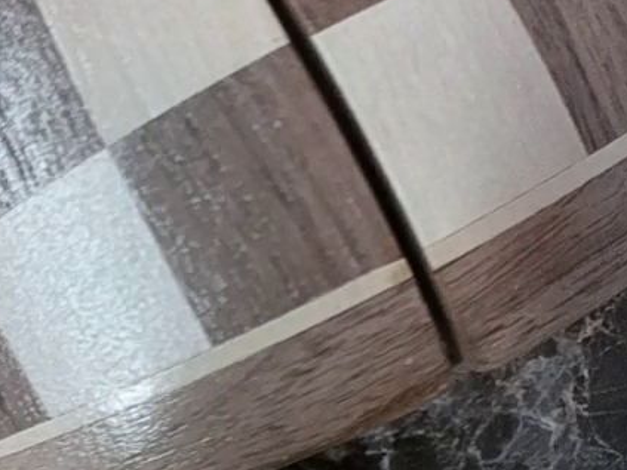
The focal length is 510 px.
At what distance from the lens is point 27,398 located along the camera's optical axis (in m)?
0.067

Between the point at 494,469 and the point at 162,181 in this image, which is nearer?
the point at 162,181

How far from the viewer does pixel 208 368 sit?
0.217ft

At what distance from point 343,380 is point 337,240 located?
0.019m

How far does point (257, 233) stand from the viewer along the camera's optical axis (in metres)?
0.064

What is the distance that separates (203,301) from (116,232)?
1.5 cm

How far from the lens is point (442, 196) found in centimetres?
6.4

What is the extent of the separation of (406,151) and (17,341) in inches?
2.44

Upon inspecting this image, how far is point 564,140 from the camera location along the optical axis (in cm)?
6.3

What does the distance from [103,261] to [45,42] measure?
0.033 metres

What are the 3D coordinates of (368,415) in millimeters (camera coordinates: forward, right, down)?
(67, 8, 25)

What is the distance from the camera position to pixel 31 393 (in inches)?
2.63

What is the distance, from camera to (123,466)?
0.222ft

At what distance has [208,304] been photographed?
0.214 feet

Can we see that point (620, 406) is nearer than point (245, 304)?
No

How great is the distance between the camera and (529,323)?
6.6 cm

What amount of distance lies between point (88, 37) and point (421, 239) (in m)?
0.053

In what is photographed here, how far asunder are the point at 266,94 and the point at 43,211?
3.5 centimetres

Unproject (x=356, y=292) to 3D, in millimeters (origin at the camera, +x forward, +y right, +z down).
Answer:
(65, 6, 7)

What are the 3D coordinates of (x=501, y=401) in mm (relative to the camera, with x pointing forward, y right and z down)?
(94, 38, 33)

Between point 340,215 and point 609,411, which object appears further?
point 609,411
